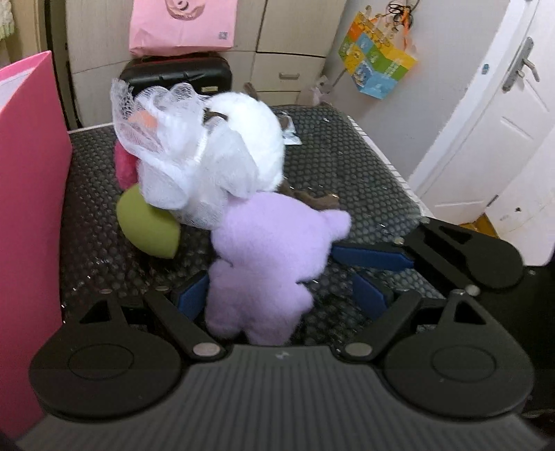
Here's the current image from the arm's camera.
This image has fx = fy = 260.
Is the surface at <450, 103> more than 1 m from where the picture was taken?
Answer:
No.
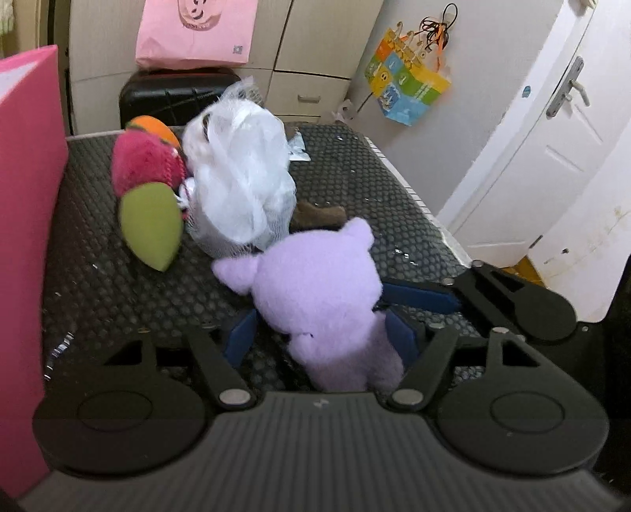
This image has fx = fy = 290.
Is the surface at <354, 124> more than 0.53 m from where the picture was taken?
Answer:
Yes.
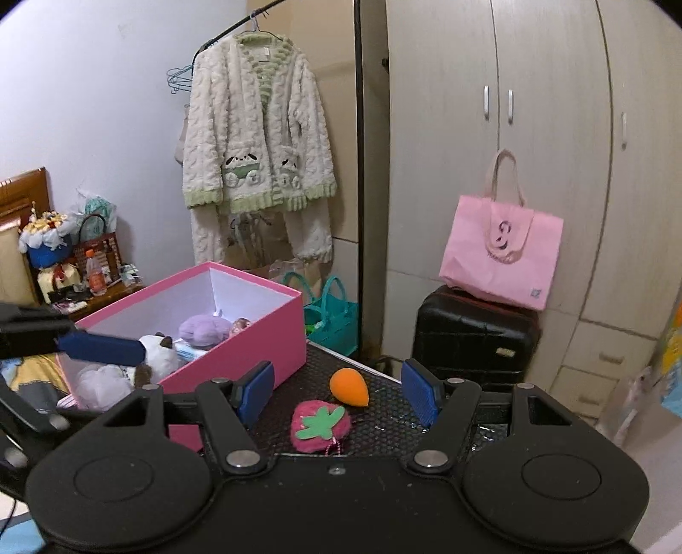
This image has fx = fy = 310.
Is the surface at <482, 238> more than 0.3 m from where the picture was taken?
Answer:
Yes.
